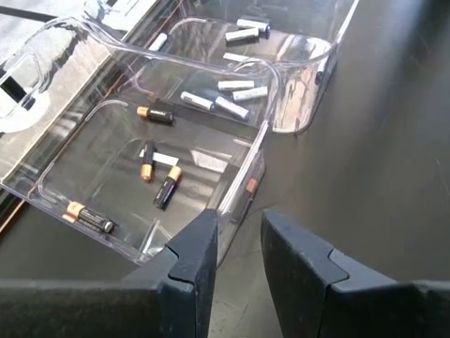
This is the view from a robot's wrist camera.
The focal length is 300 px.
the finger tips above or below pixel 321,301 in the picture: above
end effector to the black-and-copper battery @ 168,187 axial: 0.181 meters
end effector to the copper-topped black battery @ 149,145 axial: 0.226 meters
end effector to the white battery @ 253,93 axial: 0.253 meters
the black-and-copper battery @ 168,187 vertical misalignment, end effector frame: down by 0.062 meters
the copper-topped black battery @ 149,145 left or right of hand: left
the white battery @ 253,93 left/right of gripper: right
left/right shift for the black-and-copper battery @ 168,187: left by 0.054 meters
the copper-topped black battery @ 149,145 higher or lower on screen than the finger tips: higher
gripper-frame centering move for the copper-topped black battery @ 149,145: left by 0.079 meters / down by 0.031 meters
